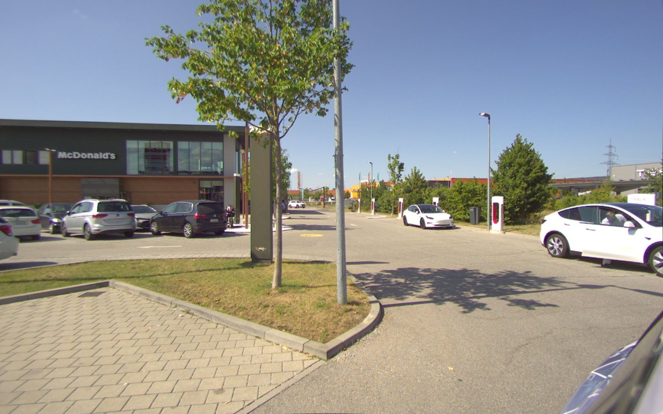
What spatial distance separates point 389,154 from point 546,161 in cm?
1400

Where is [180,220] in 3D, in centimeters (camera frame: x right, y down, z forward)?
(-632, 71, 1475)

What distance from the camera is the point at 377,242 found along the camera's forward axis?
1277cm

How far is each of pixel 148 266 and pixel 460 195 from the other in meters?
21.8

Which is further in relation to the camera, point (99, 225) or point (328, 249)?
point (99, 225)

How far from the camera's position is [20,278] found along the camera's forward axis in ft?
20.9

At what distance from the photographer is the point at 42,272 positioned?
7111 mm

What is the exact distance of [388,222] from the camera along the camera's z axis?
25.4 m

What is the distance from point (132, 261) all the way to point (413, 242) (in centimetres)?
947

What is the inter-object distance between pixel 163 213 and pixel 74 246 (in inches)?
162

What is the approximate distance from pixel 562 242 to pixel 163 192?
37.2m

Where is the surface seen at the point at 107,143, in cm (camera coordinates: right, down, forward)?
(-2349, -621, 3673)

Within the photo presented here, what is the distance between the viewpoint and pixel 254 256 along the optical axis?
7849mm

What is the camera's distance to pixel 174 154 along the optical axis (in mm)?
37755

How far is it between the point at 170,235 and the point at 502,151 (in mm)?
21777

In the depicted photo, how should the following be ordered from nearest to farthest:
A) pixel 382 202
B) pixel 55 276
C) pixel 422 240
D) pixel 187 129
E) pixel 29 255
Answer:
pixel 55 276, pixel 29 255, pixel 422 240, pixel 187 129, pixel 382 202

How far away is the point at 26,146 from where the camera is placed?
35720mm

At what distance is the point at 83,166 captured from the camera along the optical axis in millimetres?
36467

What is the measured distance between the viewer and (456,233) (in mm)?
17616

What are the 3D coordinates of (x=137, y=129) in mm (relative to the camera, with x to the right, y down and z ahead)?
(-19775, -7420, 35810)

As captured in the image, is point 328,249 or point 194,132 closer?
point 328,249

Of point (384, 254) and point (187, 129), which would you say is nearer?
point (384, 254)

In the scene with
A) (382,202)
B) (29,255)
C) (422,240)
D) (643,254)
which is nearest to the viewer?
(643,254)
